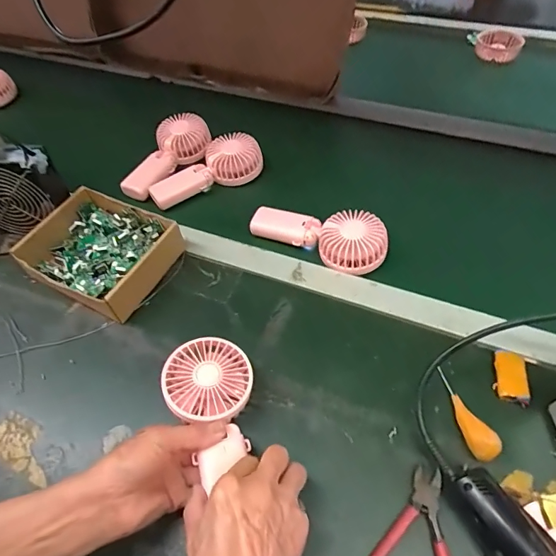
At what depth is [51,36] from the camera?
2.765 ft

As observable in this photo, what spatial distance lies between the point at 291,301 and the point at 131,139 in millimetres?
876

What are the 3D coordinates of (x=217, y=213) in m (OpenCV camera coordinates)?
(-0.090, -0.096, 0.623)

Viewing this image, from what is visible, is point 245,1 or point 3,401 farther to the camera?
point 245,1

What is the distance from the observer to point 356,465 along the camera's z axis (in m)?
0.40

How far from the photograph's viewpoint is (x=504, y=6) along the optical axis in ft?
3.93

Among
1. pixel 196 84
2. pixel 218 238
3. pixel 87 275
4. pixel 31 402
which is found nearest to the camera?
pixel 31 402

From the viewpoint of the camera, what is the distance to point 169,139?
682 mm

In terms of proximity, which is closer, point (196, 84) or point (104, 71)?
point (196, 84)

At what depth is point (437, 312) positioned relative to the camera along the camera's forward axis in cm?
49.6

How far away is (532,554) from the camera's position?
0.32m

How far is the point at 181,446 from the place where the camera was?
0.37 metres

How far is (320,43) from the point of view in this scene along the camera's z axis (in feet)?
3.29

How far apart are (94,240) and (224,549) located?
42.2 centimetres

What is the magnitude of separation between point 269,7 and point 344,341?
2.039 feet

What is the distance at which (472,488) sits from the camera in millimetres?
360

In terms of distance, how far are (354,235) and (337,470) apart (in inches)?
10.83

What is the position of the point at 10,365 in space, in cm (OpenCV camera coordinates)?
(-30.5, 10.0, 48.1)

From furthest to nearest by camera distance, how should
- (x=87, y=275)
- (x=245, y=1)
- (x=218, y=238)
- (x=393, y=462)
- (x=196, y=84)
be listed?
(x=196, y=84), (x=245, y=1), (x=218, y=238), (x=87, y=275), (x=393, y=462)

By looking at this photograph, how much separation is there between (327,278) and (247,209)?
164mm

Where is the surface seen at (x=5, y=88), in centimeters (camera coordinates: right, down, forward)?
(-53.7, -37.3, 82.9)

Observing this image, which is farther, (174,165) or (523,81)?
(523,81)

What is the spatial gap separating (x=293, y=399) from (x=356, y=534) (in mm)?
133
